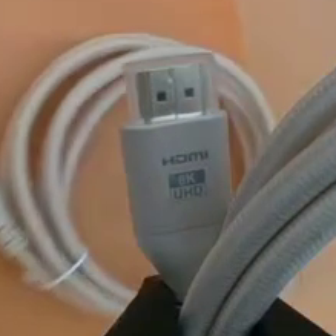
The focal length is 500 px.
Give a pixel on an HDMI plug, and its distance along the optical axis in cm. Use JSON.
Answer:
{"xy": [173, 143], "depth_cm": 9.8}

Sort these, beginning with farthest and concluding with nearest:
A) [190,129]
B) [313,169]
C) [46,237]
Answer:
1. [46,237]
2. [190,129]
3. [313,169]

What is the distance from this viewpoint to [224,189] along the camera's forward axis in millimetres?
100

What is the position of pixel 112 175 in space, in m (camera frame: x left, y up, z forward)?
(0.025, -0.004, 0.224)

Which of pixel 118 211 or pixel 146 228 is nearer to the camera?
pixel 146 228

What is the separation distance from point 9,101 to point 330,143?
15.4 cm

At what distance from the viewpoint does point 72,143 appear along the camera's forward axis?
20.3 cm

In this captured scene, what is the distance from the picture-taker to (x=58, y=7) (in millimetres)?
212

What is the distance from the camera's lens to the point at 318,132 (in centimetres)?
8.3

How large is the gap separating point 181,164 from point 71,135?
0.113 metres

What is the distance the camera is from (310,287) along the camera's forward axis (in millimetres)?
298

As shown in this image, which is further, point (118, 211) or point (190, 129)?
point (118, 211)

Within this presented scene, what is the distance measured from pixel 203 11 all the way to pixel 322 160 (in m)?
0.192

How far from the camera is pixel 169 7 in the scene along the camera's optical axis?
0.241 metres

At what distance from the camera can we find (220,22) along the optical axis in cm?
25.7

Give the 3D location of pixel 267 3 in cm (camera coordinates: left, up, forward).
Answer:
(-5.3, 8.7, 27.4)

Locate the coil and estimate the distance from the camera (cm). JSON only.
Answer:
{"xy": [220, 330], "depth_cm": 8.2}

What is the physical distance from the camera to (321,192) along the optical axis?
0.252ft

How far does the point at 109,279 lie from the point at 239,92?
0.104 metres
